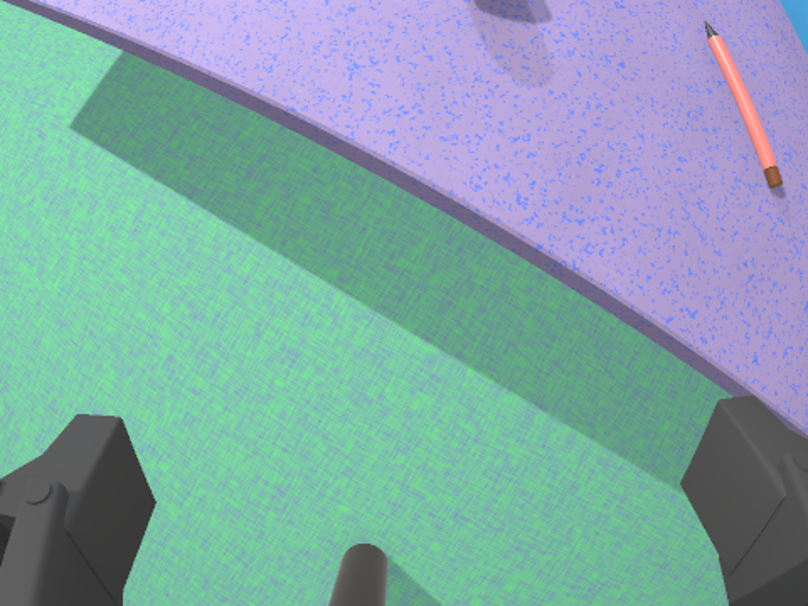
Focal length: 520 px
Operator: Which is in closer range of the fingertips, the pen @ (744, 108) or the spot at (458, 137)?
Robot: the spot at (458, 137)
